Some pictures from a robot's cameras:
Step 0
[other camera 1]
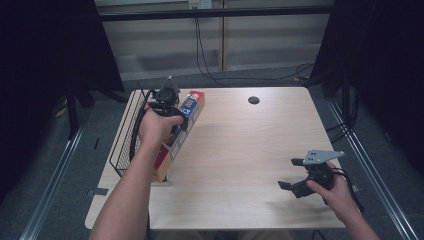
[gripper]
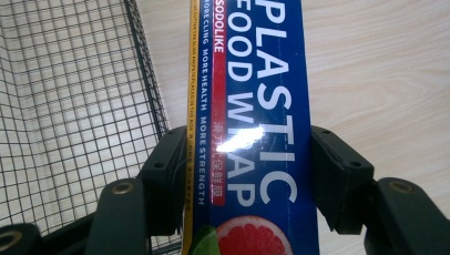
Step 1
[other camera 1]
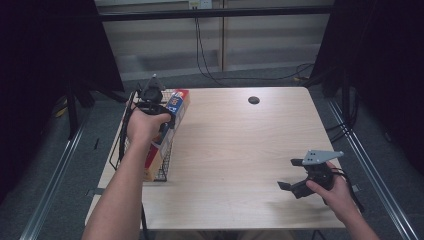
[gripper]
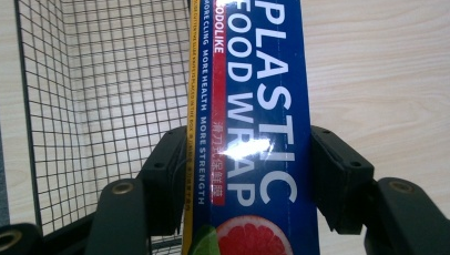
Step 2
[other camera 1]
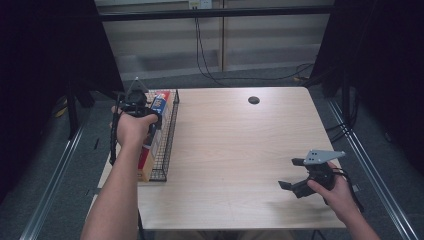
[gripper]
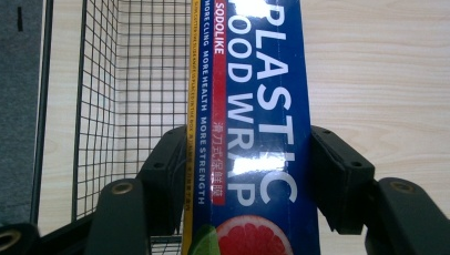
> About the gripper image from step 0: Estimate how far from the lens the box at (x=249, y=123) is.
0.09m
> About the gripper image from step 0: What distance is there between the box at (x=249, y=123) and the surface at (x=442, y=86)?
0.34m
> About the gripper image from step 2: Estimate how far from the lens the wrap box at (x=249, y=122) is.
0.09m
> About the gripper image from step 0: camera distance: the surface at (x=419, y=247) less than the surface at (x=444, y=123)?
yes
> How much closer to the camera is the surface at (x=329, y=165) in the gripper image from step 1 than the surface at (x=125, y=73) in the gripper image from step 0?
0.19m
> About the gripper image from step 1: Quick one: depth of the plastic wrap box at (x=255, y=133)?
0.09m
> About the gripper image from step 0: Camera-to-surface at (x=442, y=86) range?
0.30m
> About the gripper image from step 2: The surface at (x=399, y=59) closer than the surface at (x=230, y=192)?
no
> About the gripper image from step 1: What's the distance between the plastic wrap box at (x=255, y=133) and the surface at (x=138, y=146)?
0.22m
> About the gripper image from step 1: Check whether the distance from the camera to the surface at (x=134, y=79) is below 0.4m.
yes
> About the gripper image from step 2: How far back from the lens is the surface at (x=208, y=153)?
0.08m
